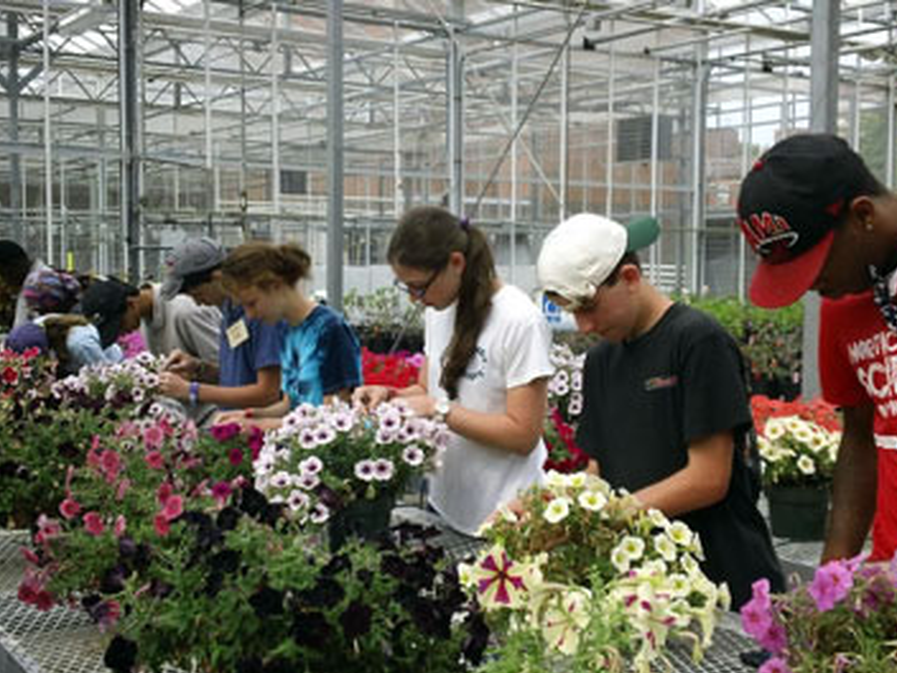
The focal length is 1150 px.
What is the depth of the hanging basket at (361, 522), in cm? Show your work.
Endpoints: (327, 526), (390, 526)
Actual size ≈ 11.3 cm
Size in pixels = 390 - 327 = 63 px
Depth = focal length · actual size / size in pixels = 1150 · 11.3 / 63 = 206.3 cm
